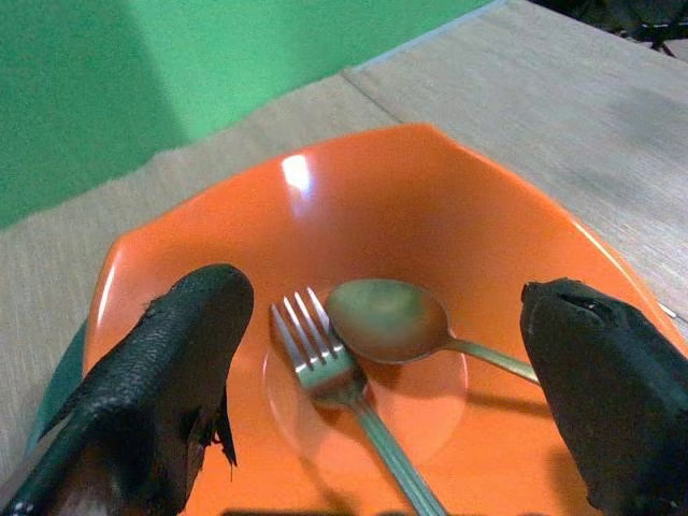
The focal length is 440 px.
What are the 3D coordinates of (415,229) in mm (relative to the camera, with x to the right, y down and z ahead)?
(31, -14, 204)

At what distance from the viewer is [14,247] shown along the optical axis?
259mm

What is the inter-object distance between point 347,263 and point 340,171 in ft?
0.142

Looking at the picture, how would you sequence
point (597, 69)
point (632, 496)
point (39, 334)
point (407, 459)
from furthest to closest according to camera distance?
point (597, 69) > point (39, 334) > point (407, 459) > point (632, 496)

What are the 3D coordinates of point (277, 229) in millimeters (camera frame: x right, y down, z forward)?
(-32, -14, 197)

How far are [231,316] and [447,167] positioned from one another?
0.457ft

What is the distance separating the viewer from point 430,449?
0.173 metres

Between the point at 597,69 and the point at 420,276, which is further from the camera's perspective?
the point at 597,69

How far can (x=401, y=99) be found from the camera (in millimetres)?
333

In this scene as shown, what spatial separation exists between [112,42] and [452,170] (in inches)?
7.85

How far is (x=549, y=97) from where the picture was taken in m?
0.330

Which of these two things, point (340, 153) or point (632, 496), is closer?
point (632, 496)

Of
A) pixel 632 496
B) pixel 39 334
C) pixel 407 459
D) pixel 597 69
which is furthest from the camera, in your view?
pixel 597 69

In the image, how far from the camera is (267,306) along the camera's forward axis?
19.6 cm

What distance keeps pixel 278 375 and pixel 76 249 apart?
159 millimetres

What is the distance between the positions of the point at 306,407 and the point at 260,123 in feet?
0.712

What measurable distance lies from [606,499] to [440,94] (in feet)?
1.030

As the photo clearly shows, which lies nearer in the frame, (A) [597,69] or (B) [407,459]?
(B) [407,459]

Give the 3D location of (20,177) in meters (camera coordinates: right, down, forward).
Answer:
(-0.194, -0.048, 0.253)

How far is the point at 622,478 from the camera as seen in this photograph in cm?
6.9

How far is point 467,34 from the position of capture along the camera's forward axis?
38.4 centimetres

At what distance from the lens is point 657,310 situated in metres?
0.148

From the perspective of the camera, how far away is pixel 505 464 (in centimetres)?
15.6
